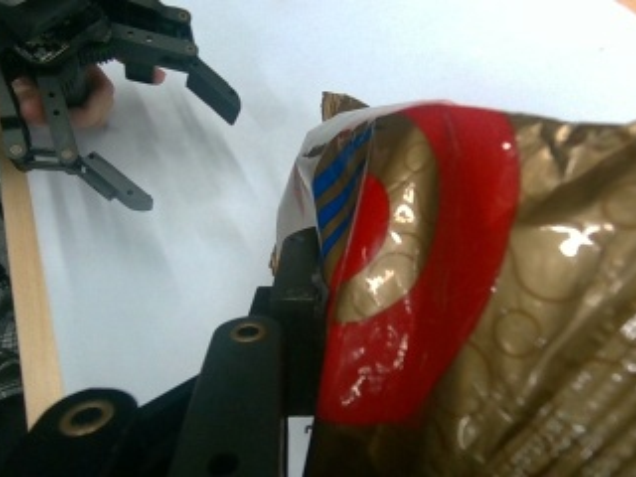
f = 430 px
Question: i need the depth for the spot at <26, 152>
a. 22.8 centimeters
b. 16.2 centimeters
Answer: a

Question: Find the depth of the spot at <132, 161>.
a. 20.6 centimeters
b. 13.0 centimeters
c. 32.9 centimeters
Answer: c

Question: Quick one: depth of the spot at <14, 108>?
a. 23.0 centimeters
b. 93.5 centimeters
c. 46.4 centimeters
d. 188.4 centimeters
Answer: a

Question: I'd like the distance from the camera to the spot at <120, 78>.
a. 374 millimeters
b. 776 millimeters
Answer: a

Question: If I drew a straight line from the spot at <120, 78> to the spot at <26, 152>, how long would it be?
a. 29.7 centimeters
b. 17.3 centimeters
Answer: b

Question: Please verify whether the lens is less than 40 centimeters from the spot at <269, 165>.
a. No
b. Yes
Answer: b

